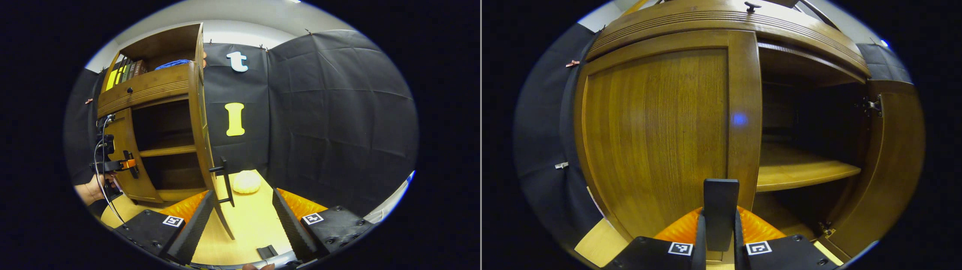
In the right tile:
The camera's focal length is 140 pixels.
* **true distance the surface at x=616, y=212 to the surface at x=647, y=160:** 6.2 in
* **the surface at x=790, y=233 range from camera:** 11.0 in
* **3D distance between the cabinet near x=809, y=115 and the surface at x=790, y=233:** 17.2 in
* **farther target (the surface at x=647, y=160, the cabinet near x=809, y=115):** the cabinet near x=809, y=115
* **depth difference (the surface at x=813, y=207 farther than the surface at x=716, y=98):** 6.9 in
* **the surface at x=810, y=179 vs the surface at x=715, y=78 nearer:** the surface at x=715, y=78
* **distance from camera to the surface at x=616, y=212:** 6.1 in
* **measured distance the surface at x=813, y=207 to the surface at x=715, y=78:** 18.6 in
